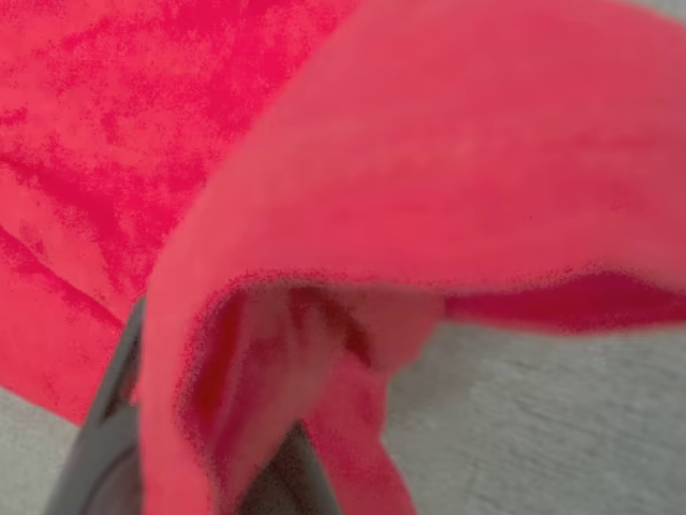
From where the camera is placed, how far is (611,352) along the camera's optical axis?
0.557 feet

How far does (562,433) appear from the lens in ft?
0.56

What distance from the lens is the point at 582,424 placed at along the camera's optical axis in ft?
0.56

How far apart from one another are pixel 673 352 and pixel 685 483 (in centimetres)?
2.8

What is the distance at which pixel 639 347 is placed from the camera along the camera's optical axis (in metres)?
0.17

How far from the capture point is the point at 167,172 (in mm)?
187

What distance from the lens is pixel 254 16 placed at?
182 millimetres

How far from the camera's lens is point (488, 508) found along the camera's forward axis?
17.6cm

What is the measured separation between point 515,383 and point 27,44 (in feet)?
0.52

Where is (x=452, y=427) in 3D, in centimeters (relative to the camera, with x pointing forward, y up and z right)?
(17.7, -4.0, 2.4)

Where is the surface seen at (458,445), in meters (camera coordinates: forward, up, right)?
(0.177, -0.044, 0.026)

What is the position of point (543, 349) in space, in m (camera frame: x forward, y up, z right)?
(0.172, -0.020, 0.043)

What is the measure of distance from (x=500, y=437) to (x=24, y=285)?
0.14 metres

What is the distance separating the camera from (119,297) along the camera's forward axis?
0.622ft

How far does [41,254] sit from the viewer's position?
19.5 centimetres
